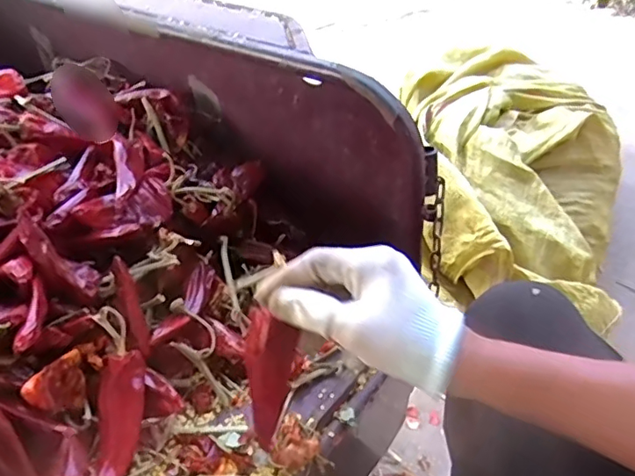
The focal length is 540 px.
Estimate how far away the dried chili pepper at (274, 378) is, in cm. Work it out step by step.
Opposite edges: (281, 320), (260, 445)
True span: about 8.4 cm
Span in the image = sqrt((281 - 260)^2 + (445 - 320)^2) = 127 px
Depth = focal length * true span / span in the image = 540 * 8.4 / 127 = 35.7 cm
